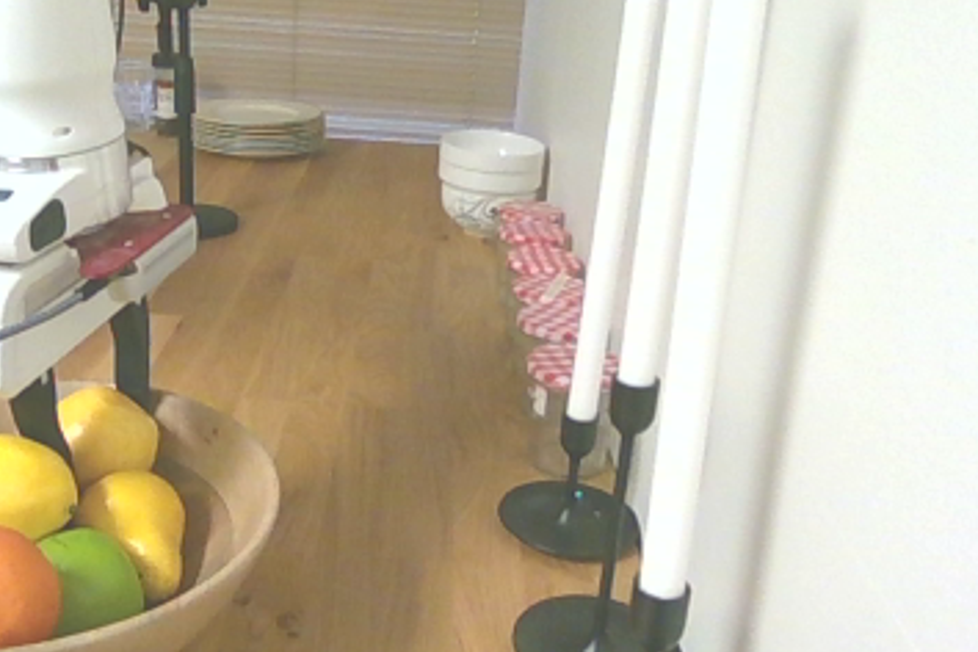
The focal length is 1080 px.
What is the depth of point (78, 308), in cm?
65.1
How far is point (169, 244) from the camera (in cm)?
74.0
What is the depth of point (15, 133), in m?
0.592
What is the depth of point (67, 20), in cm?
57.5
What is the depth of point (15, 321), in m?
0.597
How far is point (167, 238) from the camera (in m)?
0.736
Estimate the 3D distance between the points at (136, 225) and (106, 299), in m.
0.057
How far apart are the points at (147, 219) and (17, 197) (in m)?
0.137
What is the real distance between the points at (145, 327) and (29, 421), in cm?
11.3
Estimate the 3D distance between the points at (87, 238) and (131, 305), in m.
0.094
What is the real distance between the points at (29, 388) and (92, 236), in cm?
9.6
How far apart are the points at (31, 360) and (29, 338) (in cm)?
1.4
